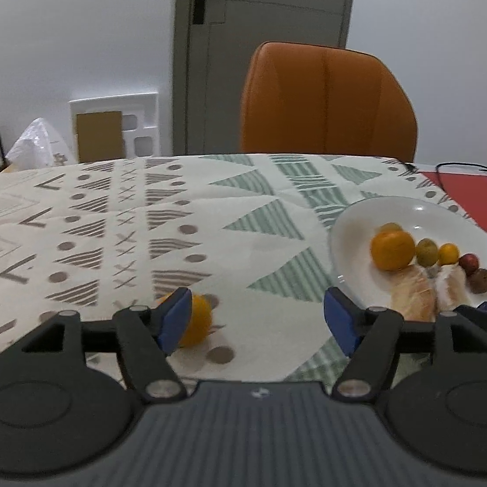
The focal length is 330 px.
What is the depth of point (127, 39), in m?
1.279
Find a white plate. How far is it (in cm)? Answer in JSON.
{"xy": [382, 207], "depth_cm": 32.7}
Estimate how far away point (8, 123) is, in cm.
129.2
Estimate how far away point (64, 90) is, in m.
1.316
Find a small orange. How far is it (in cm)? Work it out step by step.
Pixel: (392, 249)
Opposite edges: (392, 230), (392, 271)
Size in the image = 271 - 230 = 41 px
Actual size ~ 3.6 cm
Depth = focal length * actual size / size in the image = 330 * 3.6 / 41 = 29.0 cm
